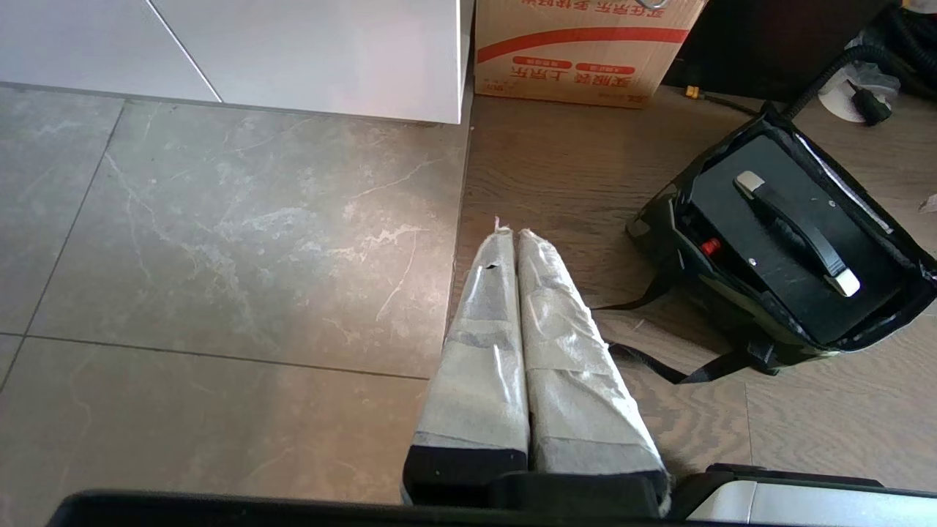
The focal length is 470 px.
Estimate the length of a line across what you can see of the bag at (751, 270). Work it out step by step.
Actual span ≈ 27.8 cm
Opposite edges: (684, 168), (810, 360)
Apparent span = √((810 − 684)² + (360 − 168)²) = 230 px
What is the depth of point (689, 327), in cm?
69.6
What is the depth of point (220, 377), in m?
0.653
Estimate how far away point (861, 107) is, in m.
0.822
